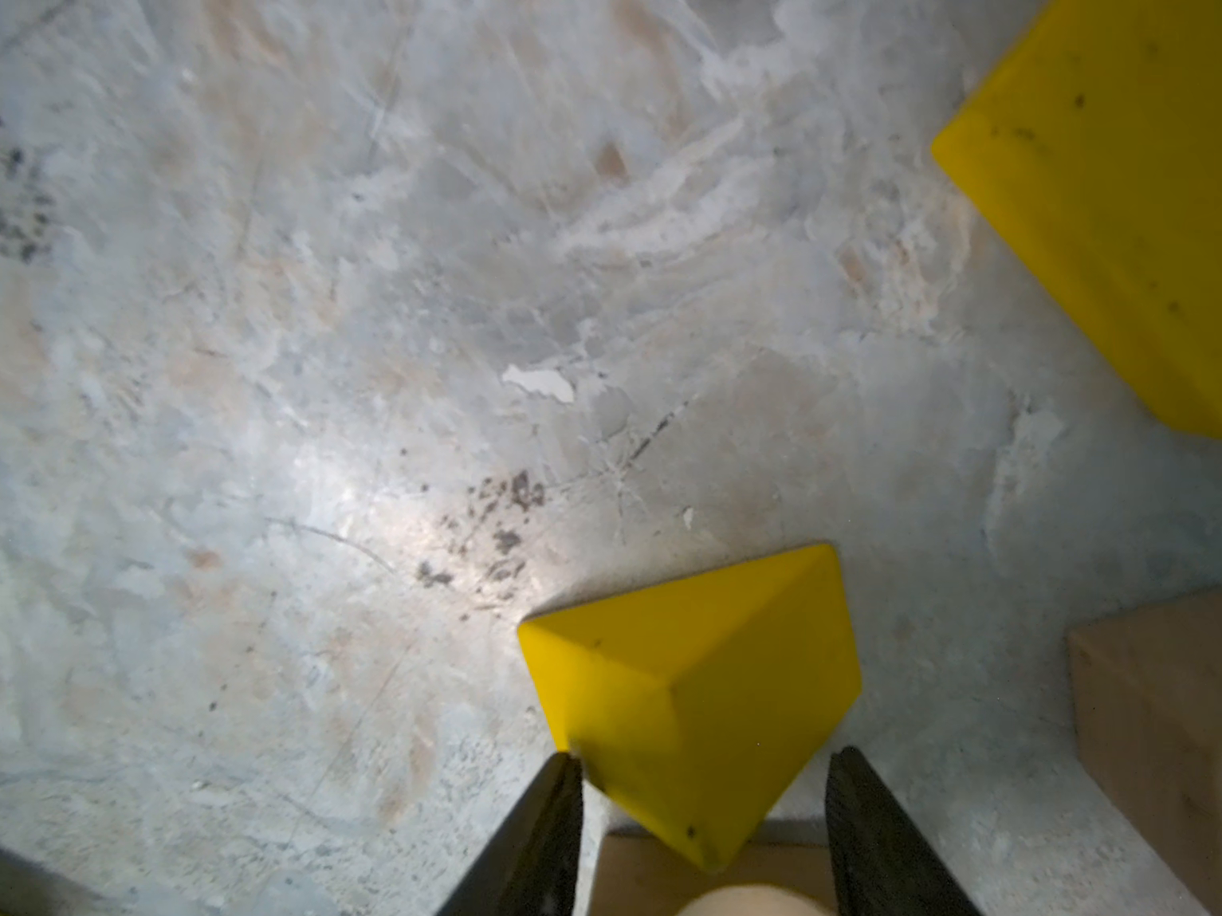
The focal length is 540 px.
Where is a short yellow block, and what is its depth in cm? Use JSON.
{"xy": [697, 679], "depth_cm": 7.4}
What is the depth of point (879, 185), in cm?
8.1
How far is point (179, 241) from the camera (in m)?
0.080
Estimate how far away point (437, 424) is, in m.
0.088
